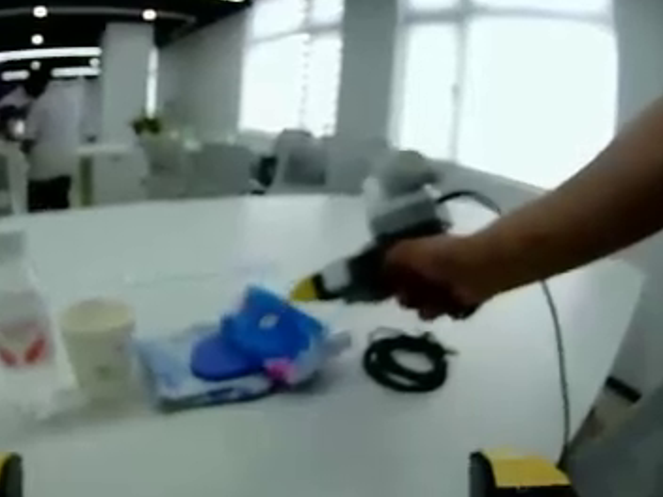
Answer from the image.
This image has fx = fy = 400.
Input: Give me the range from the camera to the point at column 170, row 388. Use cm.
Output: 33.6 cm
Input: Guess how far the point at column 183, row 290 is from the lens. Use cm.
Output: 57.8 cm
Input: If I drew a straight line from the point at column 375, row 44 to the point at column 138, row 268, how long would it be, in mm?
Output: 3134 mm
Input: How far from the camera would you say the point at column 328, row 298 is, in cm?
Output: 39.8 cm
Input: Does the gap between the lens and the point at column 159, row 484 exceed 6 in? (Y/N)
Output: Y
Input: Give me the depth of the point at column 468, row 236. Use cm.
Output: 32.3 cm
